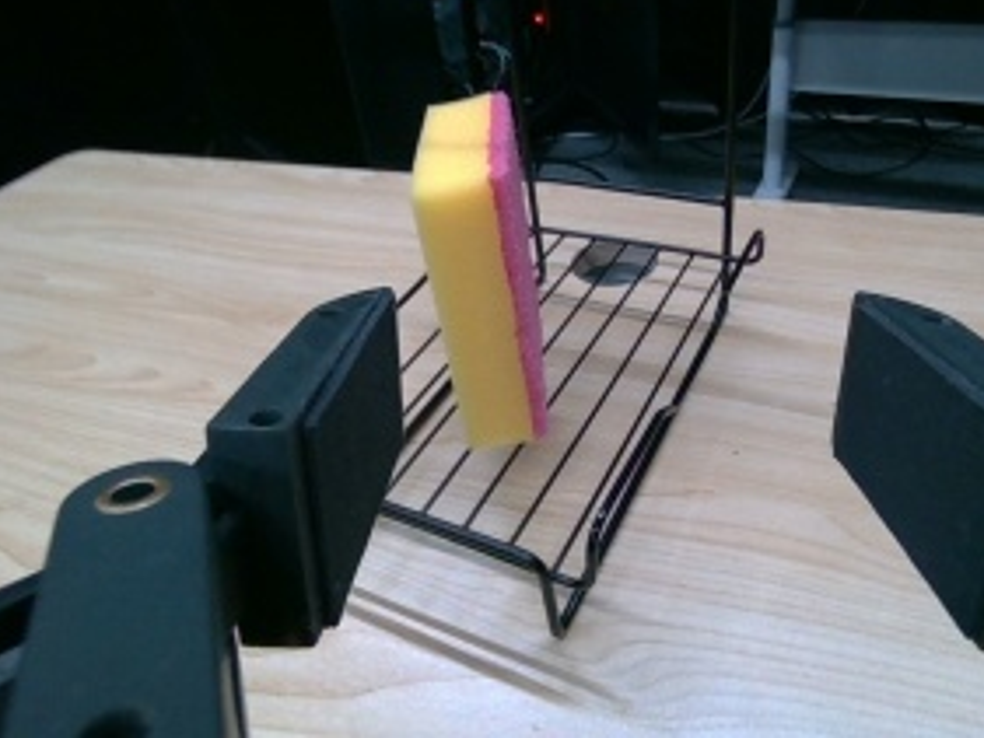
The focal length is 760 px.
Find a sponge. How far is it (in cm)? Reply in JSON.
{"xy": [474, 274], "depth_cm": 23.8}
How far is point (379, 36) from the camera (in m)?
1.502
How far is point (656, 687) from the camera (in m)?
0.240
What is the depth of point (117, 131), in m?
1.298
